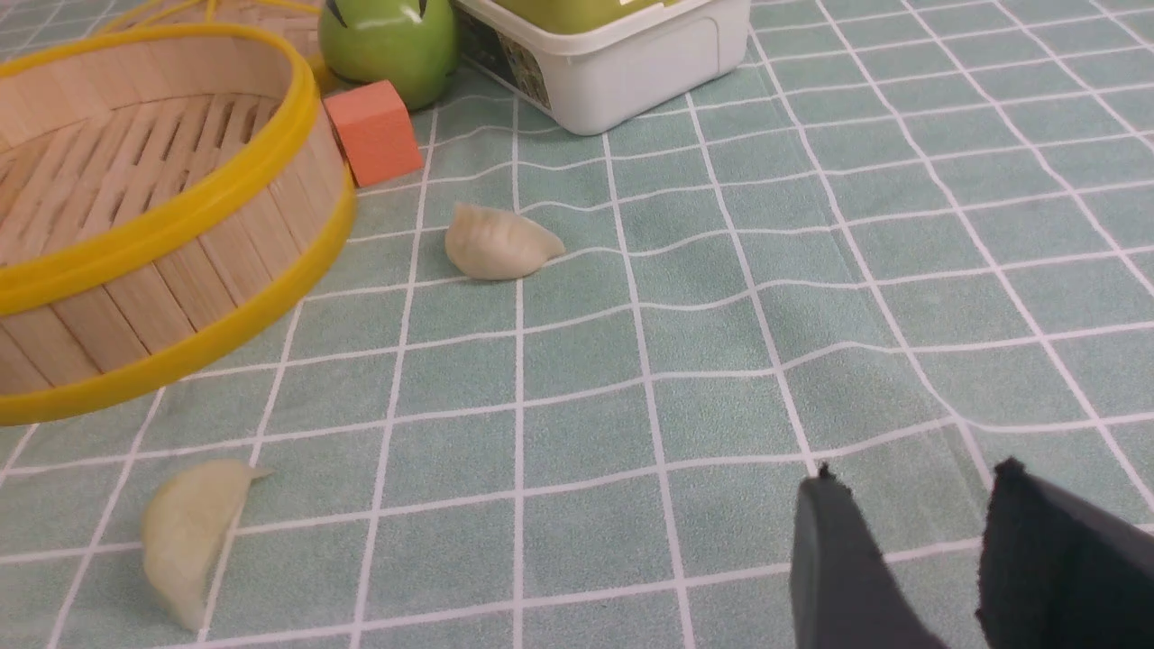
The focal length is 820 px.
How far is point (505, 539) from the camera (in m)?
0.258
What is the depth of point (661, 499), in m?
0.261
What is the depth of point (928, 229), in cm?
34.6
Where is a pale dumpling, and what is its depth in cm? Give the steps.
Location: (499, 246)
Edges: (445, 237), (557, 256)
Size in the image = sqrt((557 - 445)^2 + (256 - 237)^2) = 114 px
Actual size: about 4.9 cm
Distance = focal length * actual size / size in the image = 820 * 4.9 / 114 = 35.2 cm
